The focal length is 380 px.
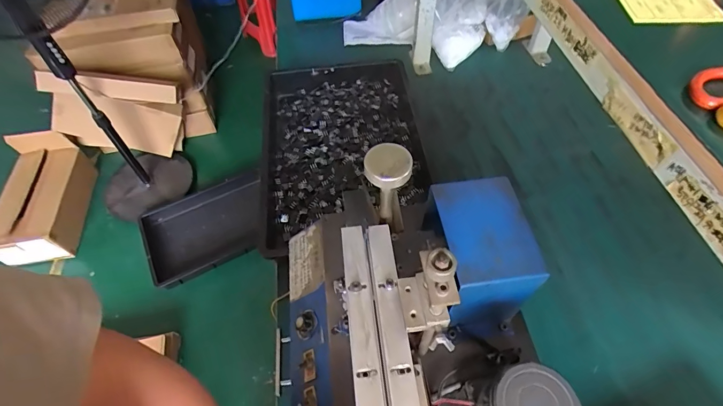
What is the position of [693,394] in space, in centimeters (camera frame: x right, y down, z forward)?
(53.4, 30.8, 61.2)

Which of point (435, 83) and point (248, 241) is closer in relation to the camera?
point (435, 83)

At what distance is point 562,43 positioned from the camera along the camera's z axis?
512 mm

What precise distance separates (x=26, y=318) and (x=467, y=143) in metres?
0.894

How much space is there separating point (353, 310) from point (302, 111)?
74.2 cm

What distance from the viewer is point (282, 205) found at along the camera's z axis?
2.735 feet

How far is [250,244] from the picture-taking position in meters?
1.500

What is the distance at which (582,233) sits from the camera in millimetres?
823

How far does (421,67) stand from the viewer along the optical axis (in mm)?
1166

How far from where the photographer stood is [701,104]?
1.186 feet

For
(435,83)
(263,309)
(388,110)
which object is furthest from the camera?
(263,309)

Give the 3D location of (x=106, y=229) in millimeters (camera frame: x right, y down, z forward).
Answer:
(-1137, 120, 1697)

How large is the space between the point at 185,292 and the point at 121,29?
111.1 centimetres

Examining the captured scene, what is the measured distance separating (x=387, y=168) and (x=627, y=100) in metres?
0.274

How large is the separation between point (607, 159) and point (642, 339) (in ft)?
1.365

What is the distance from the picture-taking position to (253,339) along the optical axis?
140.9 cm

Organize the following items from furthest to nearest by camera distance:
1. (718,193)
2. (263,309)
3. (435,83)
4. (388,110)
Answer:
(263,309) > (435,83) > (388,110) > (718,193)

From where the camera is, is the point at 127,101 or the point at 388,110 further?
the point at 127,101

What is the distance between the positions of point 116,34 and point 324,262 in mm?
1549

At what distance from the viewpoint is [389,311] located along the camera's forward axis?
0.387m

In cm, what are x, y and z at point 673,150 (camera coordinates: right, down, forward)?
(29.6, -5.0, 36.1)

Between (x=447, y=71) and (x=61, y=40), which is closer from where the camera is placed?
(x=447, y=71)

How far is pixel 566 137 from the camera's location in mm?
986
